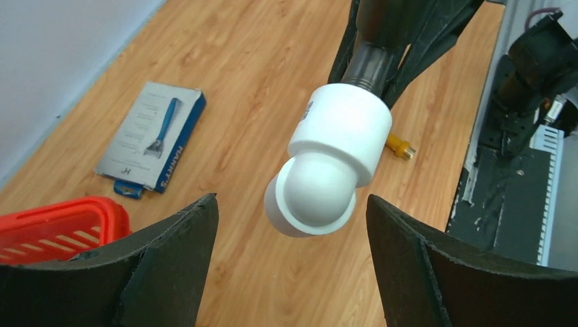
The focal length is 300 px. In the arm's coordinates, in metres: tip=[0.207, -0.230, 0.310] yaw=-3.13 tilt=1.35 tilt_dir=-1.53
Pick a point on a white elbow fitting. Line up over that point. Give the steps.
White elbow fitting: pixel (342, 132)
Where the gripper would land: (291, 200)
Gap right in the picture ≈ 0.025 m
Gap up in the picture ≈ 0.007 m
Picture right, in the arm's axes = (cos(yaw), sin(yaw)) = (cos(-3.13), sin(-3.13)) = (-1.000, -0.012)
Picture up, in the arm's axes = (-sin(yaw), cos(yaw)) = (0.012, -1.000)
Move = gap right · picture right + gap up · picture up = 0.025 · (-1.000, -0.012) + 0.007 · (0.012, -1.000) = (-0.025, -0.007) m
Target = tip + move = (0.207, -0.230) + (-0.025, -0.007) = (0.182, -0.237) m
Distance to move = √((-0.025)² + (-0.007)²) = 0.026 m
Lined up before moving (within 0.02 m)? 0.026 ≥ 0.02, so no
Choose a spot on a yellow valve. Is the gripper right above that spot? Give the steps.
Yellow valve: pixel (396, 144)
Where the gripper would land: (291, 200)
Gap right in the picture ≈ 0.131 m
Gap up in the picture ≈ 0.185 m
Picture right, in the arm's axes = (cos(yaw), sin(yaw)) = (cos(-3.13), sin(-3.13)) = (-1.000, -0.012)
Picture up, in the arm's axes = (-sin(yaw), cos(yaw)) = (0.012, -1.000)
Move = gap right · picture right + gap up · picture up = 0.131 · (-1.000, -0.012) + 0.185 · (0.012, -1.000) = (-0.129, -0.187) m
Target = tip + move = (0.207, -0.230) + (-0.129, -0.187) = (0.078, -0.417) m
Distance to move = √((-0.129)² + (-0.187)²) = 0.227 m
Lined up (within 0.02 m)? 0.227 ≥ 0.02, so no
